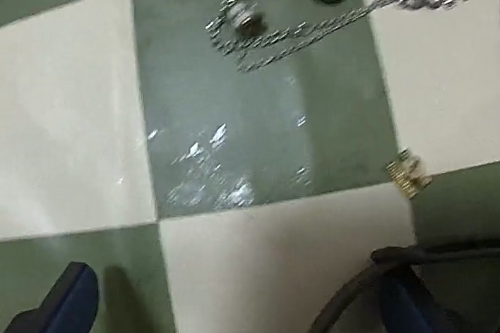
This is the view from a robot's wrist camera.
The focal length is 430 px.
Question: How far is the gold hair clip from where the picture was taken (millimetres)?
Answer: 123mm, roughly.

